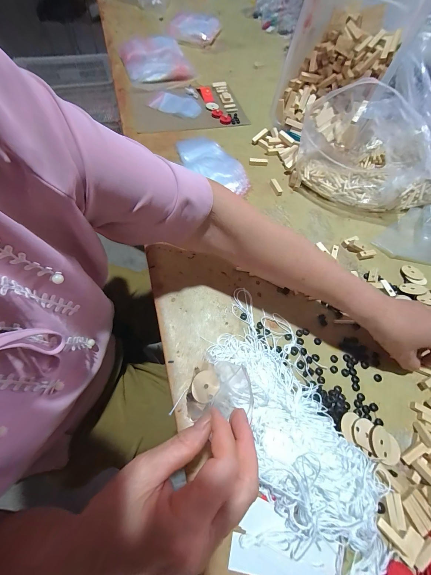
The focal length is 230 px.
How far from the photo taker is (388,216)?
473mm

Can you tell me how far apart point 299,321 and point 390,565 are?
0.264 m

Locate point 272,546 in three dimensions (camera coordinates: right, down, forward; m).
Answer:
(0.057, 0.258, 0.231)

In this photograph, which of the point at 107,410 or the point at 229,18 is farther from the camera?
the point at 229,18

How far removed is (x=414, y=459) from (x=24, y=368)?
17.47 inches

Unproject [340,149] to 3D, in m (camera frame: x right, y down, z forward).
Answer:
(0.265, -0.292, 0.491)

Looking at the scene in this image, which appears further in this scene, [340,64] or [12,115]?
[340,64]

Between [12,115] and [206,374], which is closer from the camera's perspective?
[12,115]

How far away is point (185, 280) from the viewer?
0.377 m

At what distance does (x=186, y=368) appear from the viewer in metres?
0.307

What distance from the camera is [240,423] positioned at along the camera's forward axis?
7.27 inches

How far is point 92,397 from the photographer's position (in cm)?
40.9

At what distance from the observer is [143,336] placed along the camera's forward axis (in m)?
0.562

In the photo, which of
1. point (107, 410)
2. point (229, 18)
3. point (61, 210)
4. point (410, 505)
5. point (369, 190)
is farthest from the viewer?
point (229, 18)

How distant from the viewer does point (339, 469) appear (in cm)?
23.3

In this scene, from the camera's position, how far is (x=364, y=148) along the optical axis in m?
0.523

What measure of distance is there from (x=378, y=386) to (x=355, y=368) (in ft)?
0.111

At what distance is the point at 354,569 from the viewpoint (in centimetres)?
23.0

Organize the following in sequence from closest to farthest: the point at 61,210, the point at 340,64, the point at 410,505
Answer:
the point at 61,210 < the point at 410,505 < the point at 340,64

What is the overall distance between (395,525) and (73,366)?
1.312ft

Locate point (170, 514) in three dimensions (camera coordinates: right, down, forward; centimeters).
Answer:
(-2.6, 13.0, 13.3)

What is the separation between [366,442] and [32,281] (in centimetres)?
40.4

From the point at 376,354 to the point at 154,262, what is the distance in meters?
0.365
